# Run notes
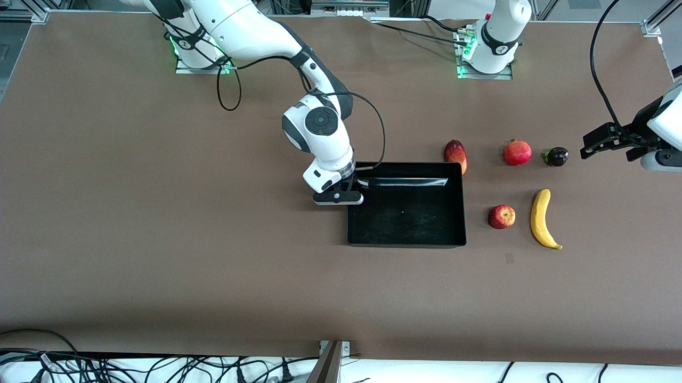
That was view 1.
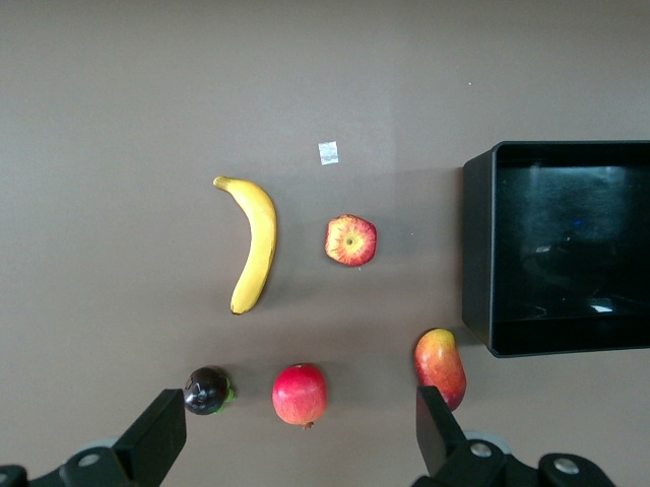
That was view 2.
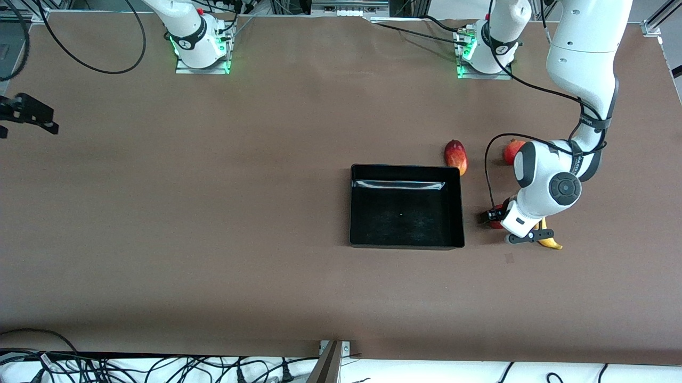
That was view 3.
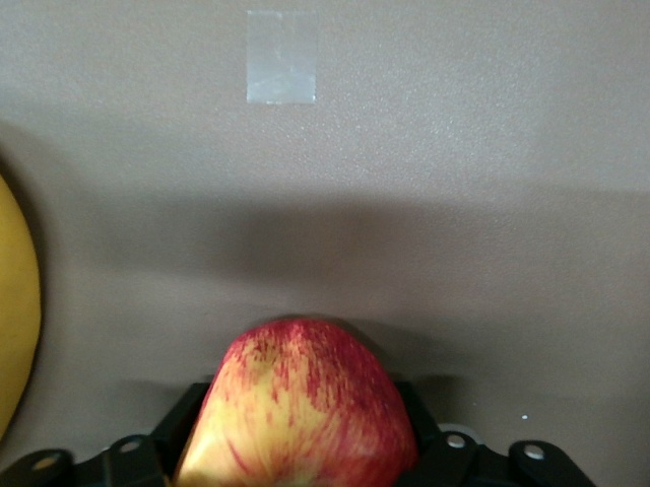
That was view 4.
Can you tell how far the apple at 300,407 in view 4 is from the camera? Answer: Around 10.1 cm.
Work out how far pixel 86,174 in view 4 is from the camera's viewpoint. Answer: Roughly 13.9 cm.
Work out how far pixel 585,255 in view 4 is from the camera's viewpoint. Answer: The depth is 14.3 cm.
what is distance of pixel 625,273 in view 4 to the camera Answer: About 14.4 cm from the camera.
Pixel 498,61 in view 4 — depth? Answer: Close to 13.1 cm.
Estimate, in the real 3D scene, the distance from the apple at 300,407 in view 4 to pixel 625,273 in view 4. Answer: approx 12.8 cm
